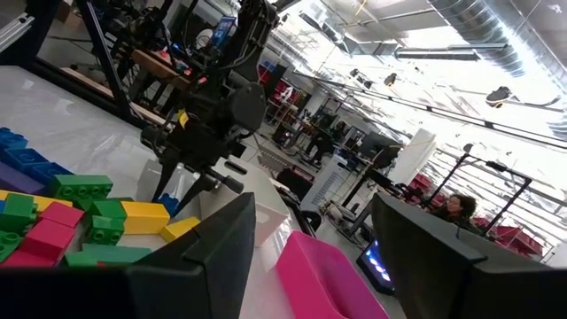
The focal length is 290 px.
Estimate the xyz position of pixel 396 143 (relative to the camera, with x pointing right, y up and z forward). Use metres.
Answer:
(1.666, 0.235, 4.157)

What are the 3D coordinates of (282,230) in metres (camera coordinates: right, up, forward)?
(0.002, -0.162, 0.657)

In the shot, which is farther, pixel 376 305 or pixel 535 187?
pixel 535 187

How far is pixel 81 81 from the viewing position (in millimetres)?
687

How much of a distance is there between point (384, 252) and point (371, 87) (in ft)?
18.062

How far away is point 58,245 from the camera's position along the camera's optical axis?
0.826ft

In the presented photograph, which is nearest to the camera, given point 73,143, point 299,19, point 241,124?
point 241,124

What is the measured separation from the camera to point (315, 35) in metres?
5.010

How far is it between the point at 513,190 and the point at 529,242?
0.678 m

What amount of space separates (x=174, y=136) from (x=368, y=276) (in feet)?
10.559

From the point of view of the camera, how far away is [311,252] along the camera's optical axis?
0.531 m

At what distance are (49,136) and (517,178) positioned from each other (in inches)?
186.72

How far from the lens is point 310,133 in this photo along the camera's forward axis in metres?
5.205

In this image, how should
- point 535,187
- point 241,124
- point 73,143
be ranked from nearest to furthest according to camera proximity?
point 241,124 → point 73,143 → point 535,187

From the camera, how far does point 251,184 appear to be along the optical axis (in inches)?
26.02

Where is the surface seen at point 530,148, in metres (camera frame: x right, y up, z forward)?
(3.365, 0.148, 3.853)

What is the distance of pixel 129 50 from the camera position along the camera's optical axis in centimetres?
186.1

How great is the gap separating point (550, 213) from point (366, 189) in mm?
2265

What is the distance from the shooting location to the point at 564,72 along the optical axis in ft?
8.611

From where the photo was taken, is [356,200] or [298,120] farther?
[298,120]

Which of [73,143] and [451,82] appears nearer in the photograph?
[73,143]

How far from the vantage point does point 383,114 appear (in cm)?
517.3

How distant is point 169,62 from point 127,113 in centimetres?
146.6
